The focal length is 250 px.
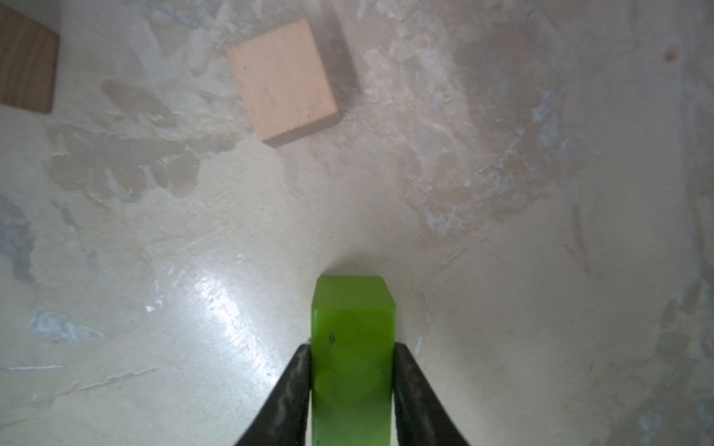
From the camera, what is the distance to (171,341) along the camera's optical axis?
4.44 inches

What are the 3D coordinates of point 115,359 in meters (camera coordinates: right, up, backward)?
(-0.106, -0.059, -0.112)

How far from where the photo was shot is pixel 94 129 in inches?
3.91

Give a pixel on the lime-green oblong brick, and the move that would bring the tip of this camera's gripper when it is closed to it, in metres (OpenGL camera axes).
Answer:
[351,309], offset (0.001, 0.022, 0.009)

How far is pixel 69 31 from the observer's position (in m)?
0.094

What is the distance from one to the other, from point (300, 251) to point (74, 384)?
11.6cm

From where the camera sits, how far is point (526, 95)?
109 millimetres

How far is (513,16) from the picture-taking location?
0.342ft

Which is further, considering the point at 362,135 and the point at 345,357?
the point at 362,135

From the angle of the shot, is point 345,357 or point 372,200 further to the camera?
point 372,200

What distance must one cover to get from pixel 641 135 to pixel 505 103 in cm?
6.7

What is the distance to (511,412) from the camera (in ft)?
0.426

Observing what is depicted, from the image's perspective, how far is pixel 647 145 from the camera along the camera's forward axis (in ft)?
0.379

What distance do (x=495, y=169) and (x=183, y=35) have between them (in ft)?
0.453

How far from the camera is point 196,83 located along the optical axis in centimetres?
10.0

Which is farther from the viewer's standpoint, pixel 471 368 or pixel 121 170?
pixel 471 368

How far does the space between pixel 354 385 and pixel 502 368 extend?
86 mm

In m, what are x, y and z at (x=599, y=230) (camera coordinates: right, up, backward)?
(0.117, -0.005, -0.120)
